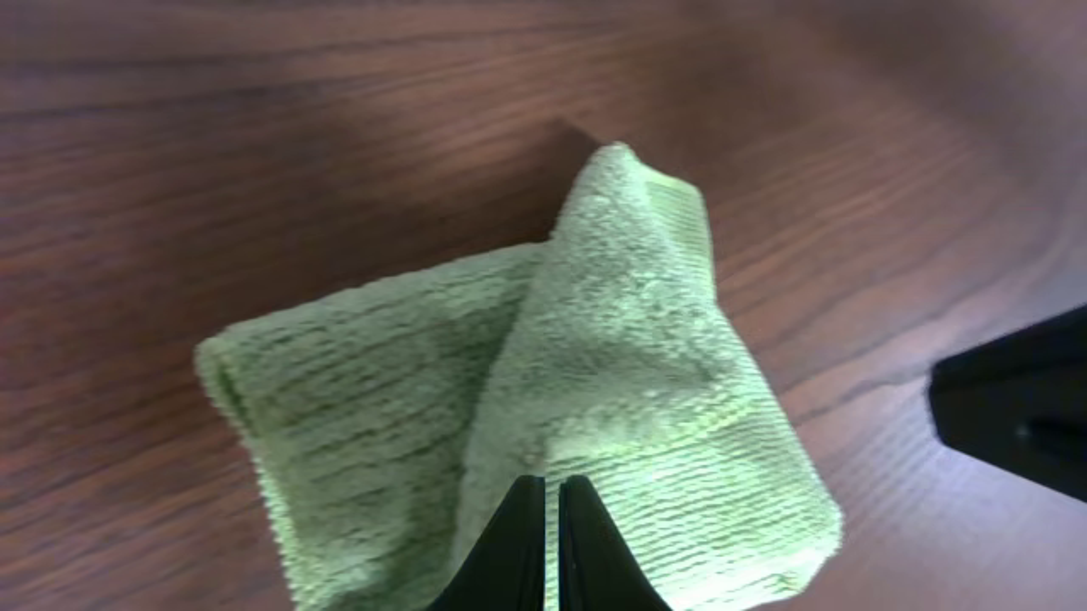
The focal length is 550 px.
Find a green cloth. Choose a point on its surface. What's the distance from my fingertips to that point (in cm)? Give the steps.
Where the fingertips would meet: at (541, 501), depth ≈ 9.5 cm
Green cloth: at (546, 358), depth ≈ 11.7 cm
Forward = object depth - fingertip depth = 11.7 - 9.5 = 2.2 cm
Right of the fingertips ≈ 0.1 cm
Down from the fingertips ≈ -2.2 cm
Total distance = sqrt(forward^2 + right^2 + down^2) = sqrt(2.2^2 + 0.1^2 + (-2.2)^2) = 3.1 cm
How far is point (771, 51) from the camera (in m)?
0.246
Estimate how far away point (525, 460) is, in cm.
10.7
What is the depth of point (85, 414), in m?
0.131
